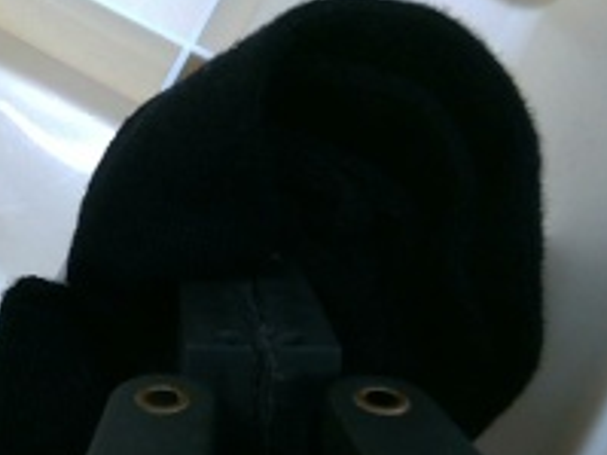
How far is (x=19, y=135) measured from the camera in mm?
134

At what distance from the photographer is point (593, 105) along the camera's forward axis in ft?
0.375

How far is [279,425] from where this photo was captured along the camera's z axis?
75 millimetres

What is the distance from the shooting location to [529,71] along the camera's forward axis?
0.150 m

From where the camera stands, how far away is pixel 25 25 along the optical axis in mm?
122

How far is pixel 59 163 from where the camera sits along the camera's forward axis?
135 mm

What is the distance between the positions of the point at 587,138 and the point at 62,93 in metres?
0.098

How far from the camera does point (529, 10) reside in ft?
0.503

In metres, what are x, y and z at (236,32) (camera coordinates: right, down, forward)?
(-0.015, -0.042, 0.144)

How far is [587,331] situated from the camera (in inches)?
3.22

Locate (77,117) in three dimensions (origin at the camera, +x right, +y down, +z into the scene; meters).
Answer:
(-0.048, -0.024, 0.137)

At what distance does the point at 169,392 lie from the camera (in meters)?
0.068

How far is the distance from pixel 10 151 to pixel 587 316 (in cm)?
11.0

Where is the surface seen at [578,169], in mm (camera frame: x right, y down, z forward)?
(39, -8, 107)

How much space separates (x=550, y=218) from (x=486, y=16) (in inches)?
2.48

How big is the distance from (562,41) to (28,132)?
0.359 feet
